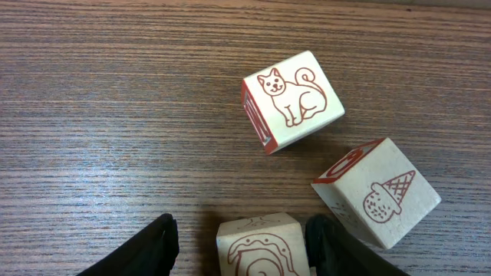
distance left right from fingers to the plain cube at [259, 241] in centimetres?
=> Estimate: 0.6 centimetres right.
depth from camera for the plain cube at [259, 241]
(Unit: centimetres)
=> About 8.6 centimetres from the camera.
